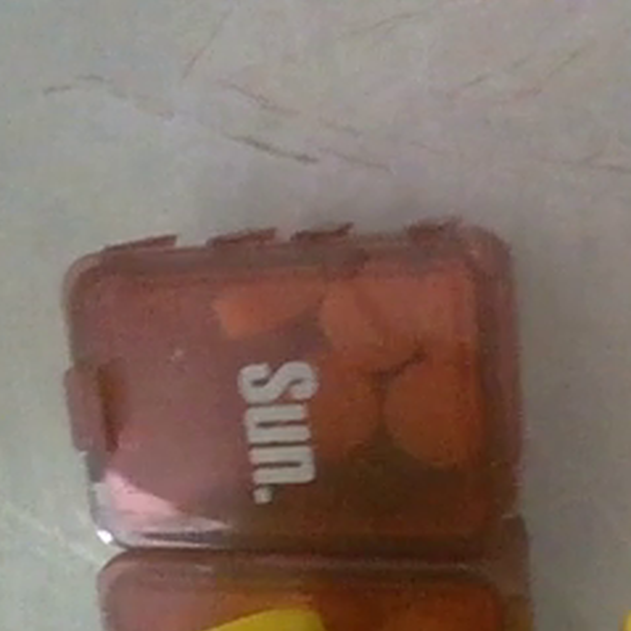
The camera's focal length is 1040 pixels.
- how long the pill box seen at column 302, row 392 is, in centimetres? Just the number.
= 4.0
- What's the distance to the pill box seen at column 302, row 392 from the camera position, in centimetres? Just the number.
= 8.9
- Judging by the image, how wide do you think the pill box seen at column 302, row 392 is, in centimetres? Just the number.
= 2.8
